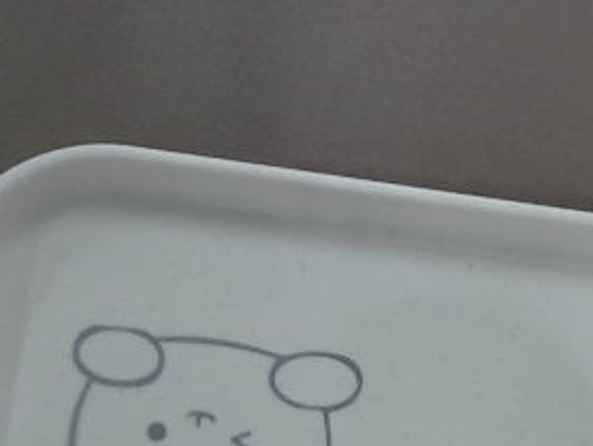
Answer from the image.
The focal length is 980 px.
Going straight from the surface at <212, 438> to the tray seen at <259, 261> covers 4cm.
Measured in 3D, the distance from the surface at <13, 114> to the surface at <269, 370> is 8cm.
From the look of it, the tray seen at <259, 261> is 21cm from the camera.
The 3D distance between the surface at <271, 103> and the surface at <227, 321> comes to 5cm.
From where the picture was taken, the surface at <227, 190> is about 21cm away.
The distance from the camera to the surface at <227, 321> is 21cm.
The surface at <13, 114> sits 21cm from the camera.
